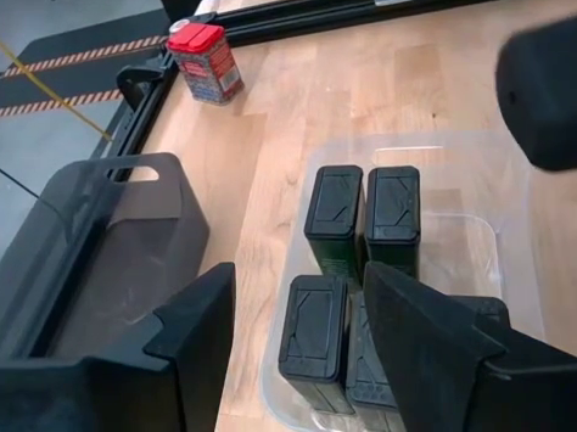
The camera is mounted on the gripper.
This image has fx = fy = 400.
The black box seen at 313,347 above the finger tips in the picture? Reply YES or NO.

NO.

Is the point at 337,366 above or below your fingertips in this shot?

In the shot, the point at 337,366 is below the fingertips.

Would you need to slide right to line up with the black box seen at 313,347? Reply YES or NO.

YES

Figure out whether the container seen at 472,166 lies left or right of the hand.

Going by the photo, right.

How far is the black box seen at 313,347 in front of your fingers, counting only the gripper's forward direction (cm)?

6.7 centimeters forward.

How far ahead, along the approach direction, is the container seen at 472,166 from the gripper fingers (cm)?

Approx. 23.5 centimeters.

